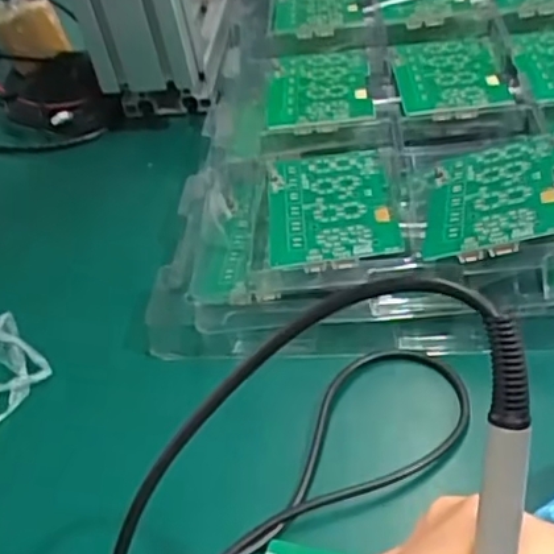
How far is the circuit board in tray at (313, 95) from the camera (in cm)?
61.4
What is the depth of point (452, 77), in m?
0.607
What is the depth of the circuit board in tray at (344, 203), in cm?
50.3
